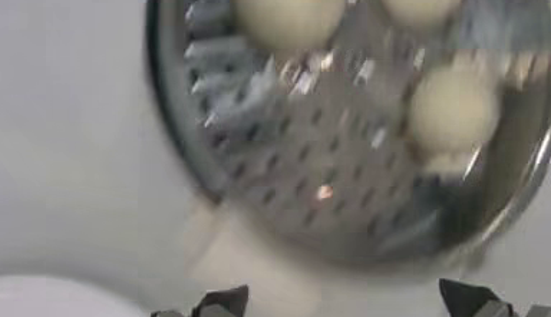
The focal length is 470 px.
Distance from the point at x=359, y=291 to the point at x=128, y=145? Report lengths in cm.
Approximately 29.2 cm.
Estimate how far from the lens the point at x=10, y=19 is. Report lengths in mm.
Approximately 420 mm.
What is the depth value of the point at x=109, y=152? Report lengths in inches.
Approximately 17.5 in.
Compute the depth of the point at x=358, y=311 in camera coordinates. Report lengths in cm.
Approximately 52.6 cm.
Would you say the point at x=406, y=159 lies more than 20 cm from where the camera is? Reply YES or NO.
YES.
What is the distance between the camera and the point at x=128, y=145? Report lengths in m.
Approximately 0.449 m.
